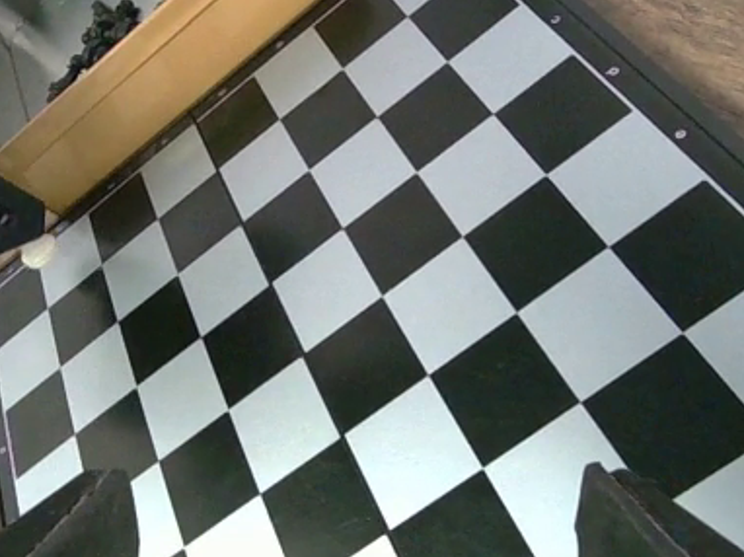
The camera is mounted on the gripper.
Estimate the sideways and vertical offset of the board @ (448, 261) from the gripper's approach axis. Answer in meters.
0.029 to the right; 0.034 down
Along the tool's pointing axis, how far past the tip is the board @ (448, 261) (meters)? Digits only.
0.140
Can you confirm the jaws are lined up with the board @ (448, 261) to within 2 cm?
no
